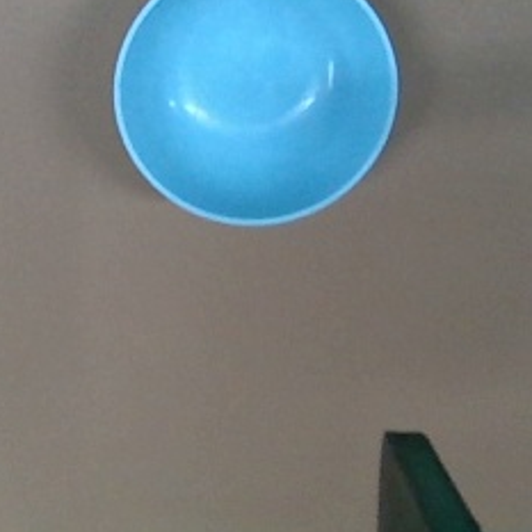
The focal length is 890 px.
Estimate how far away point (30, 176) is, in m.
0.50
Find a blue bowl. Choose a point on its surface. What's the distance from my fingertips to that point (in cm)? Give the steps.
Where the fingertips would meet: at (120, 479), depth ≈ 16.4 cm
Blue bowl: at (256, 87), depth ≈ 47.2 cm
Forward = object depth - fingertip depth = 47.2 - 16.4 = 30.8 cm
Right of the fingertips ≈ 5.3 cm
Down from the fingertips ≈ -9.2 cm
Total distance = √(forward² + right² + down²) = √(30.8² + 5.3² + (-9.2)²) = 32.6 cm
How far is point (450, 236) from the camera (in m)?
0.51
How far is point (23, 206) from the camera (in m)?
0.50
